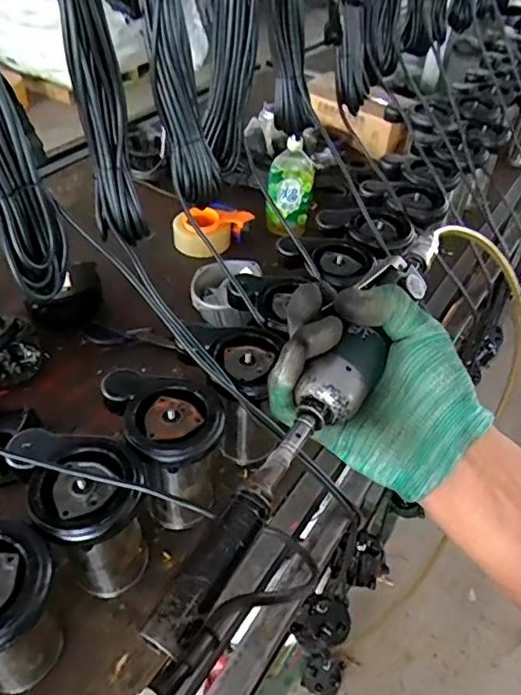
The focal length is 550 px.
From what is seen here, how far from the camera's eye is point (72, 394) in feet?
2.927

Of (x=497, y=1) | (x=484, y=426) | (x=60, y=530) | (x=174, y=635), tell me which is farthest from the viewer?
(x=497, y=1)

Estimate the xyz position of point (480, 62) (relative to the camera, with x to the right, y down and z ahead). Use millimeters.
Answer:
(561, -726, 1401)

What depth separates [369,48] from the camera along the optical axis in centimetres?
89.6

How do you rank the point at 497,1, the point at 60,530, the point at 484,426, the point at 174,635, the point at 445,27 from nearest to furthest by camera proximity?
the point at 174,635 < the point at 484,426 < the point at 60,530 < the point at 445,27 < the point at 497,1

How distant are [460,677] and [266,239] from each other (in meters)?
1.138

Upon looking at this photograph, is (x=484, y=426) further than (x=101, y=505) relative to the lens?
No

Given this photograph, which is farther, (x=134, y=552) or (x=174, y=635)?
(x=134, y=552)

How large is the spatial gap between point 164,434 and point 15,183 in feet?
0.985

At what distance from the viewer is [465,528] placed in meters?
0.324

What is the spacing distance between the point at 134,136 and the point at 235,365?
2.810 feet

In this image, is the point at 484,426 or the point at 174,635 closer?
the point at 174,635

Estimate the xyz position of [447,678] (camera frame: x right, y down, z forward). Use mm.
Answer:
(447, 792, 1318)

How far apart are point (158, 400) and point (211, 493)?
0.161 m

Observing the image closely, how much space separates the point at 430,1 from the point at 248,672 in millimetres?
1109

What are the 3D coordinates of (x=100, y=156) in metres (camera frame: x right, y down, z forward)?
(-0.172, -0.205, 0.591)

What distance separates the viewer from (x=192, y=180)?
27.58 inches

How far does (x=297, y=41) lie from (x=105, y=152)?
34.9cm

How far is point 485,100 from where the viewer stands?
1.281 metres

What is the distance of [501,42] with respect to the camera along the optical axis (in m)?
1.466

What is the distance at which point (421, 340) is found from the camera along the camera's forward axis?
0.327 metres

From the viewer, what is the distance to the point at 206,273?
1.020 meters

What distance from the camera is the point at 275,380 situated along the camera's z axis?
32.1cm
